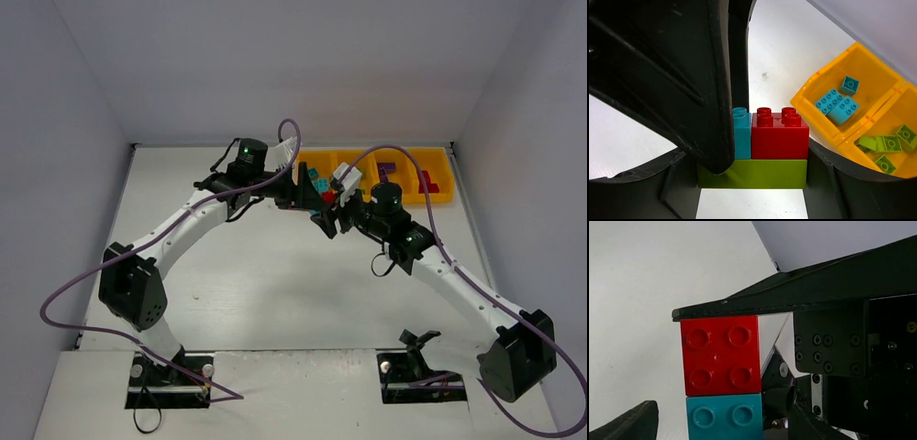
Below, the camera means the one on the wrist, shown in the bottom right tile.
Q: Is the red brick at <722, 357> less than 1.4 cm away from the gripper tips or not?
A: No
